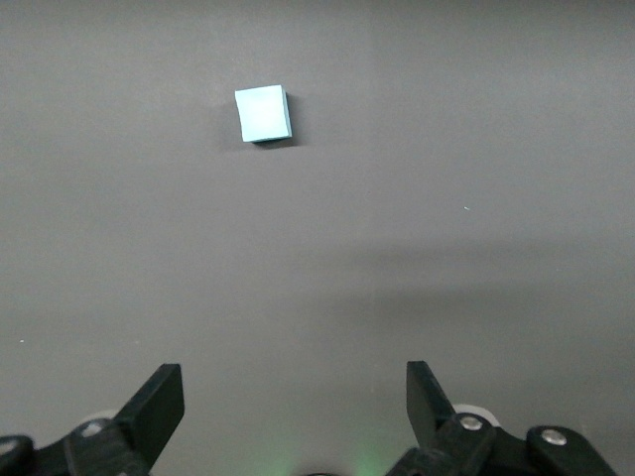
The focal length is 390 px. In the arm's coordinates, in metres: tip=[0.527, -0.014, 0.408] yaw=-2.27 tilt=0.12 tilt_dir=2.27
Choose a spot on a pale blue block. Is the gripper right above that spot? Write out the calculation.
Pale blue block: pixel (263, 109)
Where the gripper would land: (318, 229)
Offset right in the picture ≈ -0.065 m
Offset up in the picture ≈ 0.161 m
Picture right, in the arm's axes = (cos(yaw), sin(yaw)) = (cos(-2.27), sin(-2.27)) = (-0.644, -0.765)
Picture up, in the arm's axes = (-sin(yaw), cos(yaw)) = (0.765, -0.644)
Move = offset right × picture right + offset up × picture up = -0.065 × (-0.644, -0.765) + 0.161 × (0.765, -0.644) = (0.165, -0.054) m
Goal = tip + move = (0.527, -0.014) + (0.165, -0.054) = (0.692, -0.068) m
Length of the move = √(0.165² + (-0.054)²) = 0.174 m
Lined up (within 0.02 m)? 0.174 ≥ 0.02, so no
